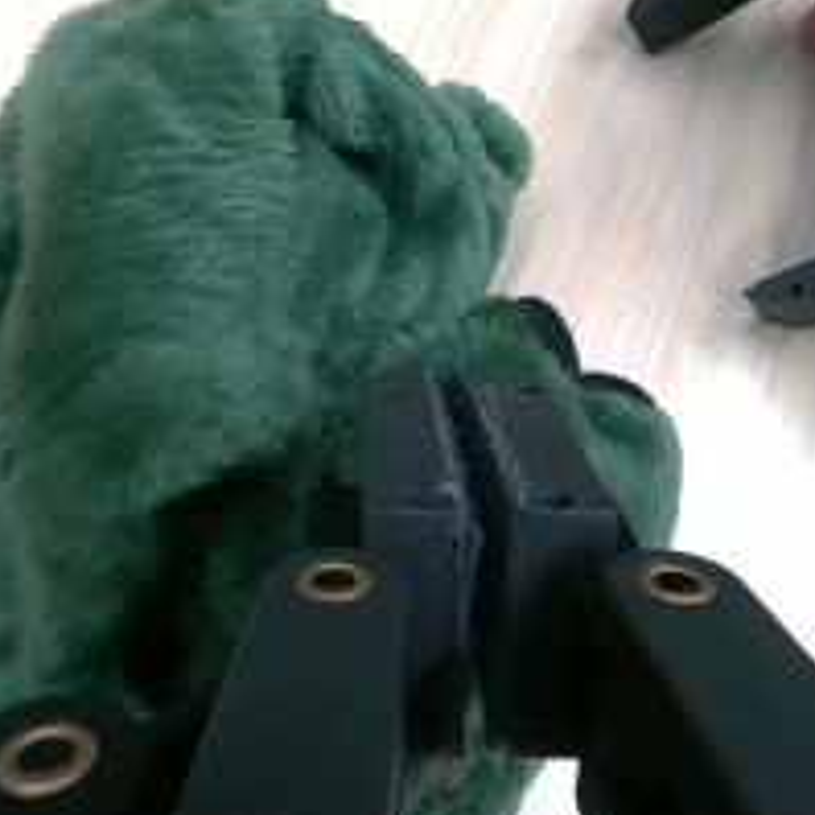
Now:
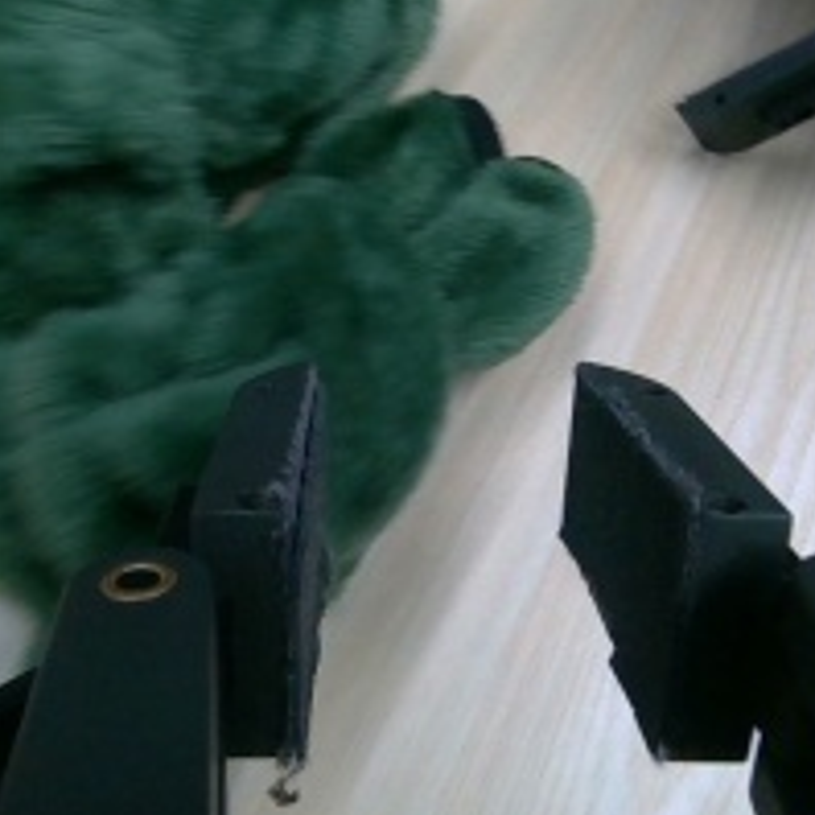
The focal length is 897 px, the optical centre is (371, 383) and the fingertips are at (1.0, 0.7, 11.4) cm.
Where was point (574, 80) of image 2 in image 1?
[621, 244]
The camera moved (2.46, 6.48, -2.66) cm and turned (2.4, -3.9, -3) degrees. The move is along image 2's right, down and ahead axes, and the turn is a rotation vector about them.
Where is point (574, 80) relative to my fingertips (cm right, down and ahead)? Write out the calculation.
Match in image 1: (621, 244)
Lens distortion: small
Without the rotation = (621, 244) rotated by (-2.4, 3.9, 3) degrees = (693, 295)
Disparity in y = 295 − 80 = 215 px
Pixels from centre = 295 − 383 = -88 px
Depth = (focal length × move down − pixels from centre × move ahead) / disparity = (897 × 6.48 − (-88) × (-2.66)) / 215 = (5812.56 − 234.08) / 215 = 5578.48 / 215 = 25.9 cm
Right of the camera = (x − centre x) × depth / focal length = (574 − 371) × 25.9 / 897 = 5.9 cm
Down from the camera = (y − centre y) × depth / focal length = (80 − 383) × 25.9 / 897 = -8.7 cm
Offset = (right, down, depth) − fingertips = (5.9, -8.7, 25.9) − (1.0, 0.7, 11.4) = (4.9, -9.4, 14.5) cm
If I closed now, would that point be between the fingertips? no
